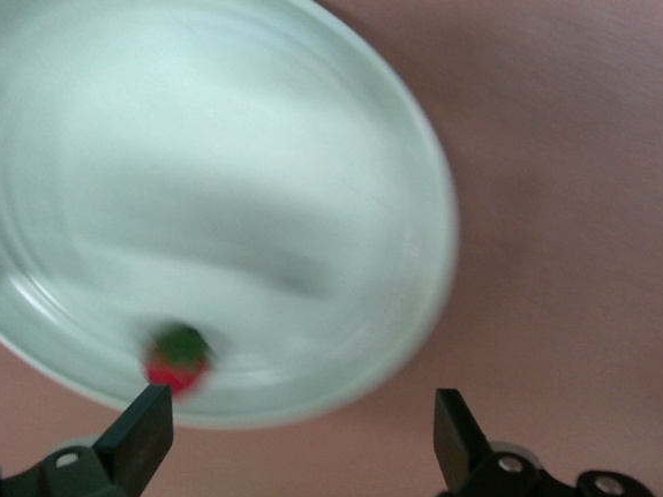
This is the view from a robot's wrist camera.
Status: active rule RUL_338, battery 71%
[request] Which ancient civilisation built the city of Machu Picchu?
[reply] Machu Picchu was built by the Inca in the 15th century.
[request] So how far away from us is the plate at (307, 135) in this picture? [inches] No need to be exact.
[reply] Close to 7 in.
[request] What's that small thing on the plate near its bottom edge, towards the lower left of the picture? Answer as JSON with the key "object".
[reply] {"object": "strawberry"}
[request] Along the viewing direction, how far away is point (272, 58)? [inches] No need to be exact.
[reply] 6 in.
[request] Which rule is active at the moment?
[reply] Rule RUL_338
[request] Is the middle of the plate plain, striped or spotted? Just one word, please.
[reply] Plain
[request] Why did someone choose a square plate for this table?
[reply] The plate is actually round, not square.
